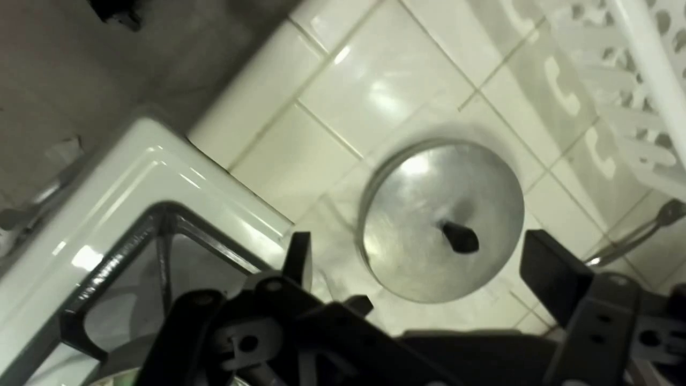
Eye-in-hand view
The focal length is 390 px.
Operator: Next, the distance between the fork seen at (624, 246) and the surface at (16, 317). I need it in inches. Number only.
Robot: 22.6
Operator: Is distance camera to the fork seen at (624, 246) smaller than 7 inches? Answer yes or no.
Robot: No.
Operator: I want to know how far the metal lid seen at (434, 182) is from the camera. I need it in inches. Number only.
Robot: 13.2
